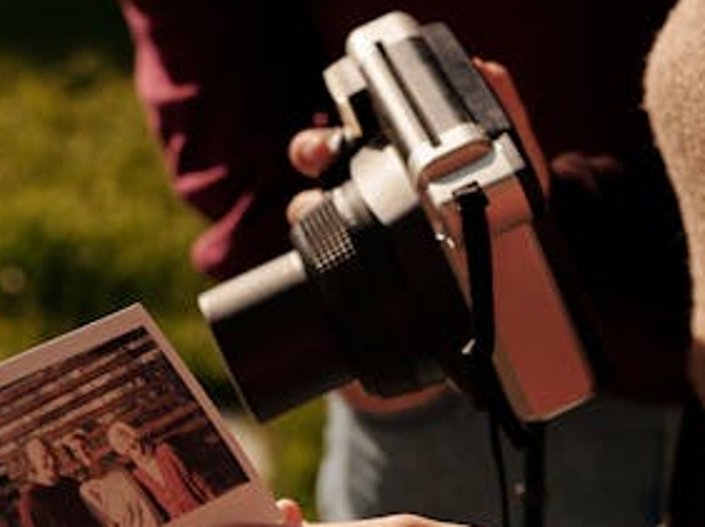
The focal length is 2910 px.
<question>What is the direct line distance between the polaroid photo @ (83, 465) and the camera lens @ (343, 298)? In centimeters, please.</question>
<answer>11 cm</answer>
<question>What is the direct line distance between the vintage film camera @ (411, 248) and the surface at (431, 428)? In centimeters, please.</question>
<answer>29 cm</answer>
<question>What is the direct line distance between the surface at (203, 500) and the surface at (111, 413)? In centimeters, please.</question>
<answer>5 cm</answer>
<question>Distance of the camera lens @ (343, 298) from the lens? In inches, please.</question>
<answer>42 in</answer>
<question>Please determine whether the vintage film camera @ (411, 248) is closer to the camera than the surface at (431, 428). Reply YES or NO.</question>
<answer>YES</answer>
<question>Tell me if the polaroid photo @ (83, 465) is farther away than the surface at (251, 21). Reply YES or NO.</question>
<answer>NO</answer>
